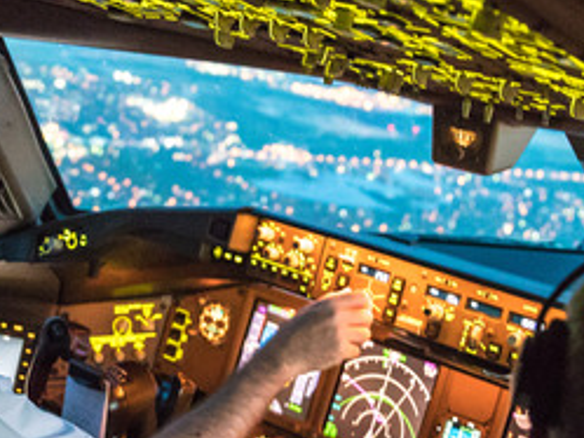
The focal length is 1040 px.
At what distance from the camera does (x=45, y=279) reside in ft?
9.94

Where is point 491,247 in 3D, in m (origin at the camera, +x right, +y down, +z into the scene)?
(0.52, 0.08, 2.84)

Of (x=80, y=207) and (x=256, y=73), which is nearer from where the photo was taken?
(x=256, y=73)

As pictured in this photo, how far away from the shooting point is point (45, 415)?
1.63 metres

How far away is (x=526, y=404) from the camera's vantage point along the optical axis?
1.12 meters

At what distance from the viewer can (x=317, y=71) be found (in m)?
2.25

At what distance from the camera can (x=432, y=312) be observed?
2541 mm

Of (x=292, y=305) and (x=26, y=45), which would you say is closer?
(x=292, y=305)

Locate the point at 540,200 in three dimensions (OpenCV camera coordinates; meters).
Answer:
(0.63, -0.04, 2.77)

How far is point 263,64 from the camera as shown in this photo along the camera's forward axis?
232 cm

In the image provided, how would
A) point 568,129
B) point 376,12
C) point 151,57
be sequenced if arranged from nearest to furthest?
point 376,12, point 568,129, point 151,57

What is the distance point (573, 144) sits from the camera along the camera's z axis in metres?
2.81

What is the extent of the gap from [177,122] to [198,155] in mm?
124

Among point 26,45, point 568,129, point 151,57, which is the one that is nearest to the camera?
point 568,129

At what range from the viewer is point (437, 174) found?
2739 mm

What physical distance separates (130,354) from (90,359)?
22cm

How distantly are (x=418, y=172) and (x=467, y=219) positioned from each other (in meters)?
0.18

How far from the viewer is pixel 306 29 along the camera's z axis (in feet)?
5.70

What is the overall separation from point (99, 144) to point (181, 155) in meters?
0.43

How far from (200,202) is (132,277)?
29cm

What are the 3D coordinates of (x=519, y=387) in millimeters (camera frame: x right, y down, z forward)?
(236, 178, 1103)

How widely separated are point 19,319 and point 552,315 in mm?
1488
